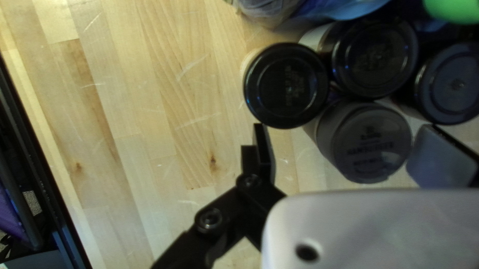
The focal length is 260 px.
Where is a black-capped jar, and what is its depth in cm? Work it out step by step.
Pixel: (287, 81)
Edges: (243, 85), (328, 85)
Size in the image = 328 - 243 = 85 px
True size ≈ 4.3 cm
Distance from the camera = focal length × true size / size in the image = 260 × 4.3 / 85 = 13.2 cm
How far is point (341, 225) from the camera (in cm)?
7.8
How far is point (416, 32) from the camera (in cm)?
13.0
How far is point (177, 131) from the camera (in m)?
0.255
